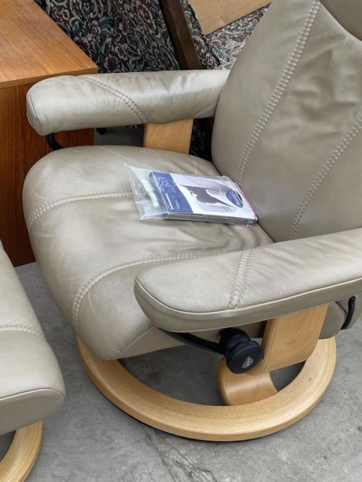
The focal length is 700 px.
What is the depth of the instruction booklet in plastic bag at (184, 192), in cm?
155.9
